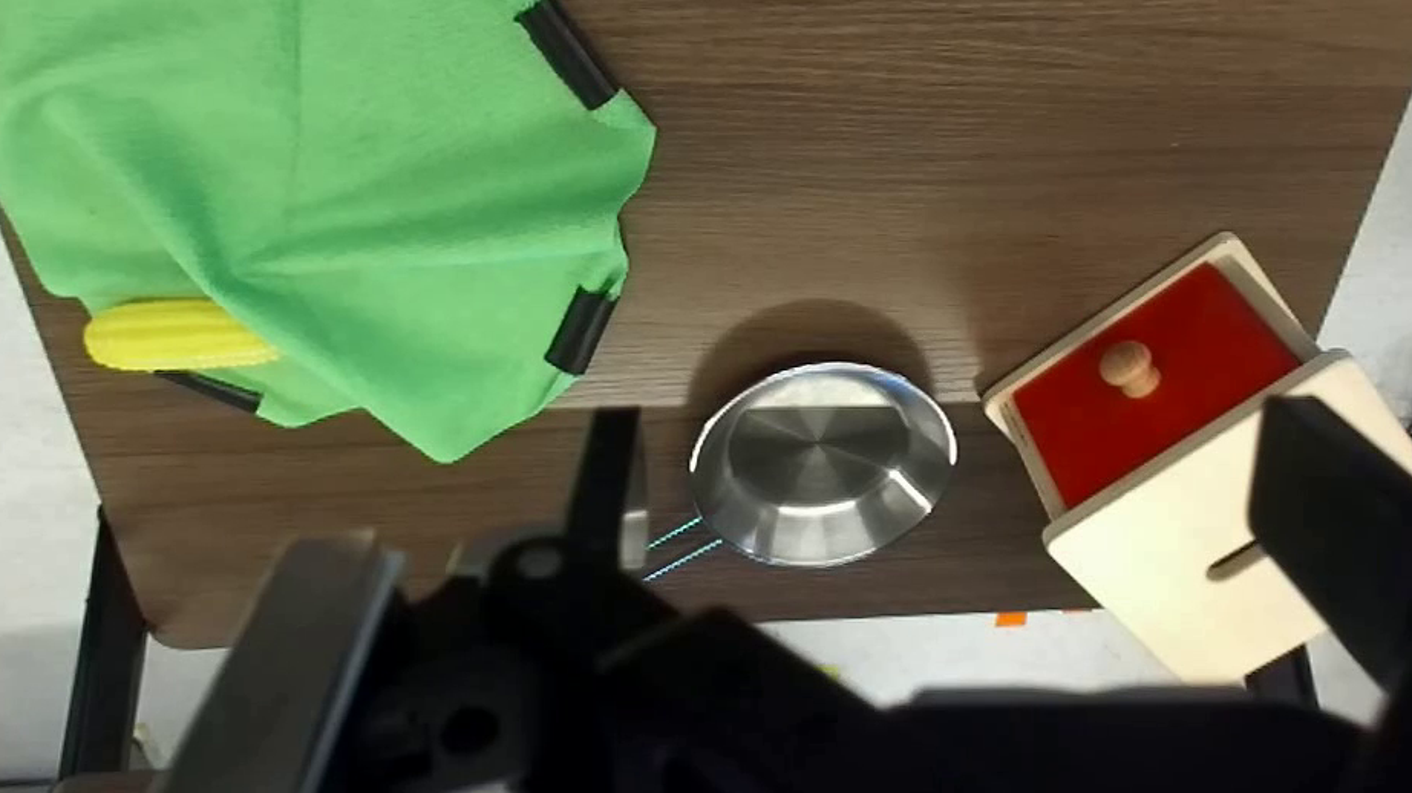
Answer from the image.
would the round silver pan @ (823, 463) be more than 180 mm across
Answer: no
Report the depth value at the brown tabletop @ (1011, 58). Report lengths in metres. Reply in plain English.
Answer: The brown tabletop @ (1011, 58) appears at a camera distance of 0.47 m.
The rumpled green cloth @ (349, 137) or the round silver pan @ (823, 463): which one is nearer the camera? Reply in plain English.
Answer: Between the round silver pan @ (823, 463) and the rumpled green cloth @ (349, 137), the nearer to the camera turns out to be the rumpled green cloth.
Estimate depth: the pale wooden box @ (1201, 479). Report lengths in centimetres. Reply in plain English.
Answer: Looking through the camera, the pale wooden box @ (1201, 479) is about 46 cm away.
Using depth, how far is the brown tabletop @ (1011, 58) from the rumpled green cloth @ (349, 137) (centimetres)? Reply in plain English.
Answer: The distance separating the brown tabletop @ (1011, 58) and the rumpled green cloth @ (349, 137) is roughly 28 cm.
